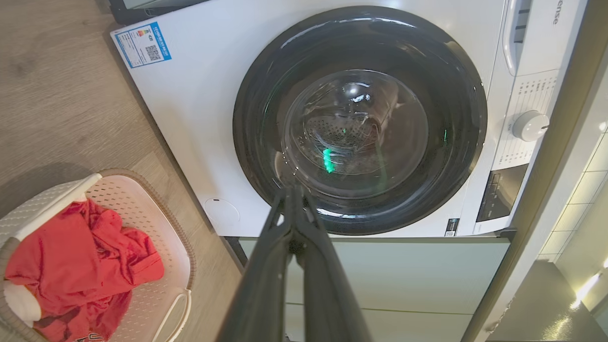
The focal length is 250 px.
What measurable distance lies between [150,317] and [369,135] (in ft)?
1.775

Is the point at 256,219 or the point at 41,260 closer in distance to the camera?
the point at 41,260

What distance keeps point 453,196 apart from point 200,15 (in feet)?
2.052

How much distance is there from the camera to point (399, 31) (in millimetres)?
347

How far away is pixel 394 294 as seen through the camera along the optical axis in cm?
85.0

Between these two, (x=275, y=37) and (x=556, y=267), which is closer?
(x=275, y=37)

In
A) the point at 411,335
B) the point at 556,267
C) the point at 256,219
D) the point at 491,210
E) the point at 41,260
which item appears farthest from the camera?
the point at 556,267

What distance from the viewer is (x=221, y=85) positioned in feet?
1.572

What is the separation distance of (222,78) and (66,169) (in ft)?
1.046

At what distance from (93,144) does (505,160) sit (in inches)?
31.60

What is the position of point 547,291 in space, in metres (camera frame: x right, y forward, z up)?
(1.202, 1.177, -0.598)

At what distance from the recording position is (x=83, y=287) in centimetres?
36.4

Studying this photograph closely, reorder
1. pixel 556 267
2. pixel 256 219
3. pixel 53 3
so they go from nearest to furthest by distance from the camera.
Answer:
pixel 53 3, pixel 256 219, pixel 556 267

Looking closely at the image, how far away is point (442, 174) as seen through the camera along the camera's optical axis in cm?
49.0

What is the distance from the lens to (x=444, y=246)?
2.174 ft

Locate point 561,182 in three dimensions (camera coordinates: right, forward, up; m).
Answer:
(0.512, 0.472, -0.024)

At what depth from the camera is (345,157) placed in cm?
55.1

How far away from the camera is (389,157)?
1.716 ft

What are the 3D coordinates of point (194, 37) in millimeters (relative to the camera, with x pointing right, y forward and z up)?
(-202, 435, 247)

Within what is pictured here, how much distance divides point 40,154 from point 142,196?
0.561 feet

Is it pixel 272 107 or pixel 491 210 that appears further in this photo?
pixel 491 210

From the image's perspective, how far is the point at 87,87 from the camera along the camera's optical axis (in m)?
0.445

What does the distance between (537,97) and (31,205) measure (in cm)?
77.9
